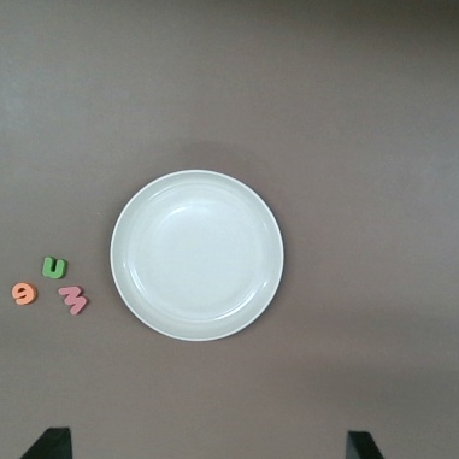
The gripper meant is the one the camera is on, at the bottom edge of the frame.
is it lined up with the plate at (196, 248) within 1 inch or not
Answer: no
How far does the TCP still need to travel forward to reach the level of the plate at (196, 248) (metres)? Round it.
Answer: 0.40
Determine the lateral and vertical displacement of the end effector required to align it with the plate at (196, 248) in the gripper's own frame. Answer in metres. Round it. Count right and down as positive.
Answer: (-0.04, -0.04)
